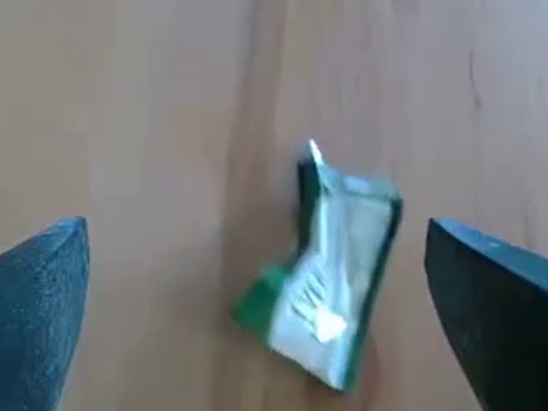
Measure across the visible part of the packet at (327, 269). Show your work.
Physical size ≈ 4.9 cm
Edge pixels: (288, 359), (367, 179)
Size in the image = sqrt((367 - 288)^2 + (359 - 179)^2) = 197 px
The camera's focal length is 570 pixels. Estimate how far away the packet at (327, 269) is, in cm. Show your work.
Distance = focal length * physical size / size in the image = 570 * 4.9 / 197 = 14.2 cm
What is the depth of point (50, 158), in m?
0.145
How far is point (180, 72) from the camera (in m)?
0.156
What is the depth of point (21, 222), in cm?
13.9
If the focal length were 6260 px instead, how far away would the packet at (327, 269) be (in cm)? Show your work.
Distance = focal length * physical size / size in the image = 6260 * 4.9 / 197 = 155.7 cm
